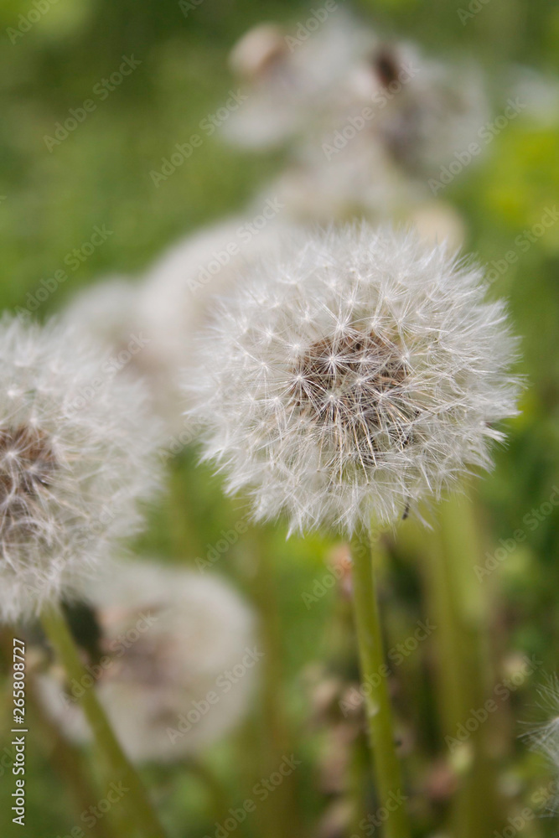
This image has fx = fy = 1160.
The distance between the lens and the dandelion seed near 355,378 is 0.152 m.
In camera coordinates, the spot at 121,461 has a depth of 0.168 m.
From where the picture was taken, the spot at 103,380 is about 0.169 m away.
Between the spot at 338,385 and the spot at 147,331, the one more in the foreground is the spot at 338,385.
